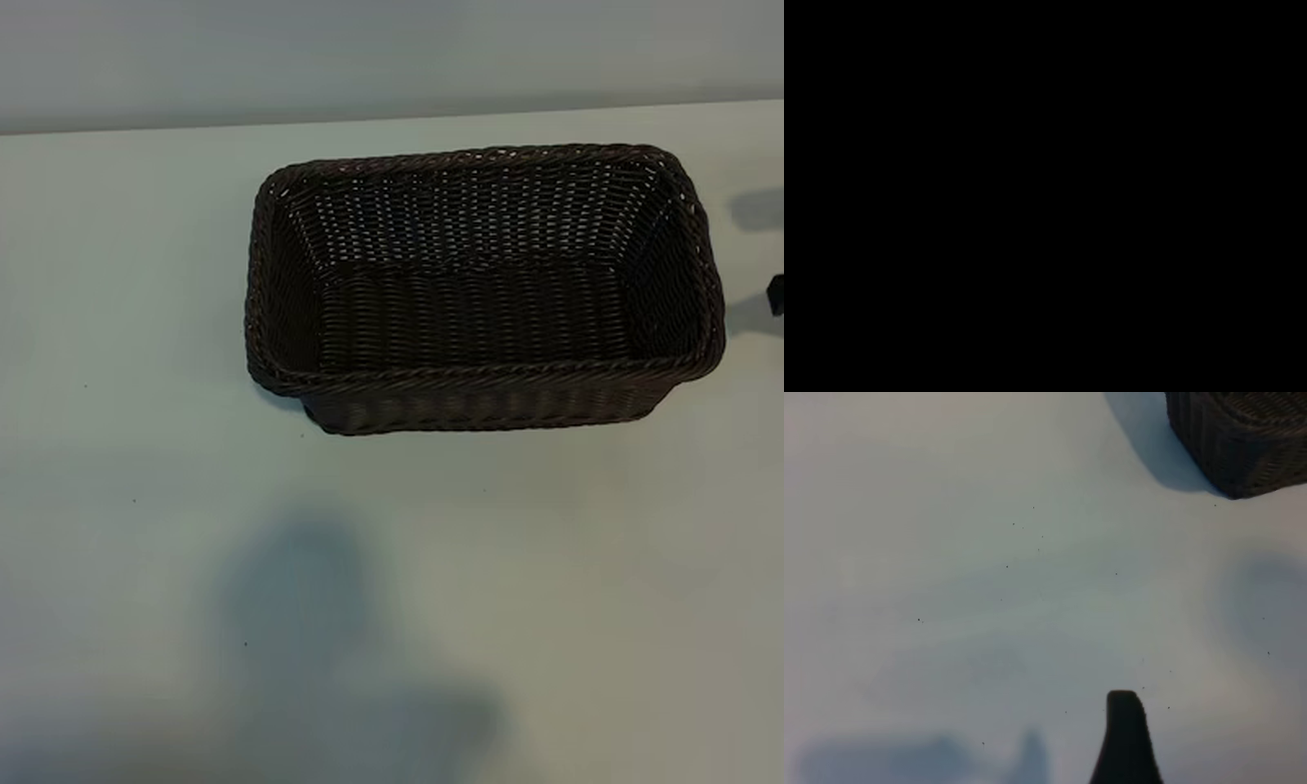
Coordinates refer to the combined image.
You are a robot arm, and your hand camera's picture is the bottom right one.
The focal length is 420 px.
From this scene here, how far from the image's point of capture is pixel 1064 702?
28.7 cm

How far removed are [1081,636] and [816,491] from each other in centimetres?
27.3

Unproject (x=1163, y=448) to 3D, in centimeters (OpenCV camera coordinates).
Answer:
(10.9, -12.4, 40.9)

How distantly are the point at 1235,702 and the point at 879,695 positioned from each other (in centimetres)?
24.2

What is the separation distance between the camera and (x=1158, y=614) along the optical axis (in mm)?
320

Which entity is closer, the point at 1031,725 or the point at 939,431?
the point at 1031,725

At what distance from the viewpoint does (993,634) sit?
0.31 m

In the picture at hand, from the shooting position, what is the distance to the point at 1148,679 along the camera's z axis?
29.5cm

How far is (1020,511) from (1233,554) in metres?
0.18

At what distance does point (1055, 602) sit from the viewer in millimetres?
325

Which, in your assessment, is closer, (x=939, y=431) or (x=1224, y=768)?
(x=1224, y=768)

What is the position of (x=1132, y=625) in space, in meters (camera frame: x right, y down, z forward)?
(0.061, 0.036, 0.315)

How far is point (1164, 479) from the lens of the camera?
0.39m

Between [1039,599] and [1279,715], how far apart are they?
18.2cm

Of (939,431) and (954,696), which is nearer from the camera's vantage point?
(954,696)

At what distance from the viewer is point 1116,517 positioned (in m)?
0.37

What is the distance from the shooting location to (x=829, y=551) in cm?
35.1

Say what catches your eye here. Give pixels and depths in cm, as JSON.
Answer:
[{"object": "basket", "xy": [1242, 441], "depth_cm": 31.2}]
